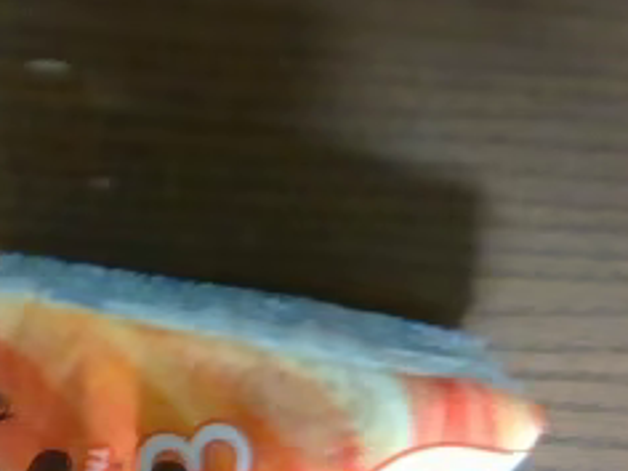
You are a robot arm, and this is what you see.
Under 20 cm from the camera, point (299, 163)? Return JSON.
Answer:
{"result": true}
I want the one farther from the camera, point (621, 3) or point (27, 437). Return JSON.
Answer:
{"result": "point (621, 3)"}
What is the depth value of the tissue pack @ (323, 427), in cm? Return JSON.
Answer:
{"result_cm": 10.4}
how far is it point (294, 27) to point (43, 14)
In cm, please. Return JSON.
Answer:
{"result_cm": 3.3}
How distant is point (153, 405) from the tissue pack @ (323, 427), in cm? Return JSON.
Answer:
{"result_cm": 2.0}
